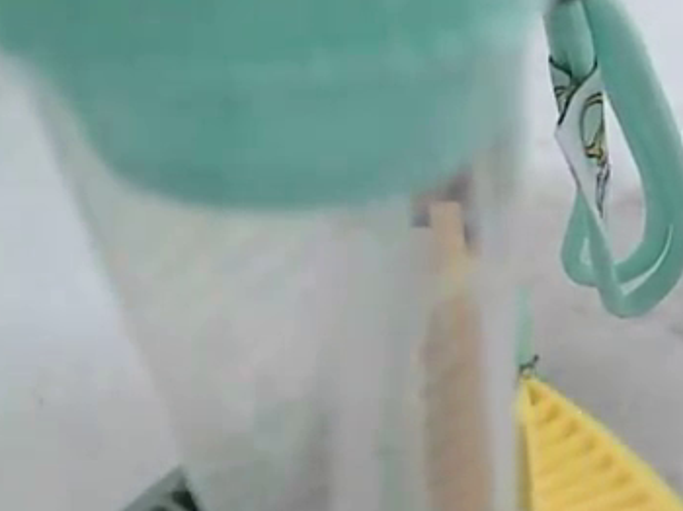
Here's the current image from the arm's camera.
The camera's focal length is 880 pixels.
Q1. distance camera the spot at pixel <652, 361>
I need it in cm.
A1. 27.5 cm.

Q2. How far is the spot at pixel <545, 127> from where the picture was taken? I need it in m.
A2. 0.356 m.

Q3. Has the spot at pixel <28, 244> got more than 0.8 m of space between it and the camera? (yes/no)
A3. No.

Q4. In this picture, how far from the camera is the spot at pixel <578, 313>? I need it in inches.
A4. 11.5 in.

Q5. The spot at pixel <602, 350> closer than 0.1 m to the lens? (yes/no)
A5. No.

